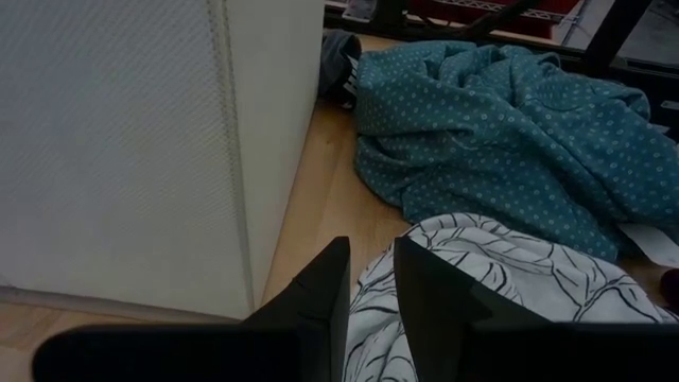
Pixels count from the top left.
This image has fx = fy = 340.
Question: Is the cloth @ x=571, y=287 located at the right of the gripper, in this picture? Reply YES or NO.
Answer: YES

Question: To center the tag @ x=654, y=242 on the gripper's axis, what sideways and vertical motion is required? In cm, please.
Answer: Right: 22.4 centimetres, down: 6.6 centimetres

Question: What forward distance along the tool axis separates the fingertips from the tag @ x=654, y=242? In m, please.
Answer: 0.133 metres

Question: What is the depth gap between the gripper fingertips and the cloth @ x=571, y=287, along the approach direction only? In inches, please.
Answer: 2.9 inches

